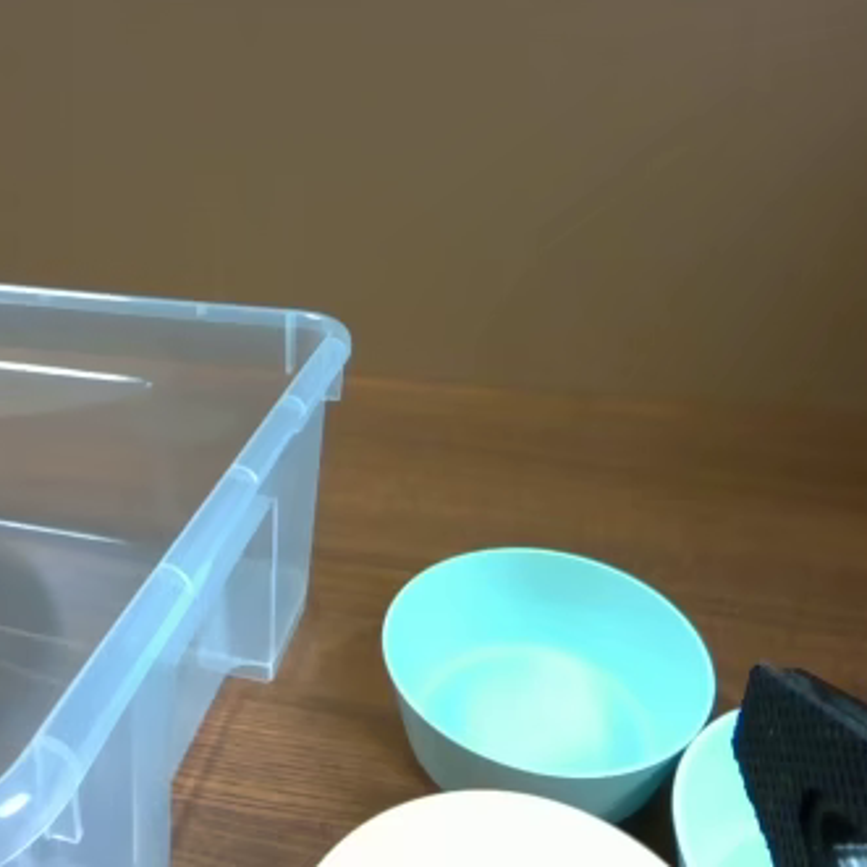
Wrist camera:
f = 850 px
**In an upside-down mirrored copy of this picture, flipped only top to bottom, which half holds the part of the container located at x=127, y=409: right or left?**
Left

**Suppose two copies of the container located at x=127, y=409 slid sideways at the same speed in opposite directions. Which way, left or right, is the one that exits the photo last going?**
Right

